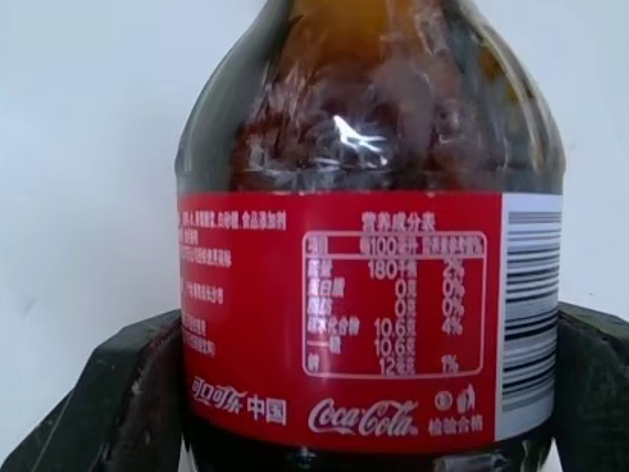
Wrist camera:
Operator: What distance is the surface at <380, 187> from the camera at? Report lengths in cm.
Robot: 7.0 centimeters
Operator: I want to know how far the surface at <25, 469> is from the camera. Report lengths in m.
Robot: 0.062 meters
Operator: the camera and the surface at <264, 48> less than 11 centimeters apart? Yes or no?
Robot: yes
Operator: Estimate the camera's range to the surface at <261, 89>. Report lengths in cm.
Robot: 8.0 centimeters
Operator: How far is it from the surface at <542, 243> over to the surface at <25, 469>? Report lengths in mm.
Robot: 66 millimeters
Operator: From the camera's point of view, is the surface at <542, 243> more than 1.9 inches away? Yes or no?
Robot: yes
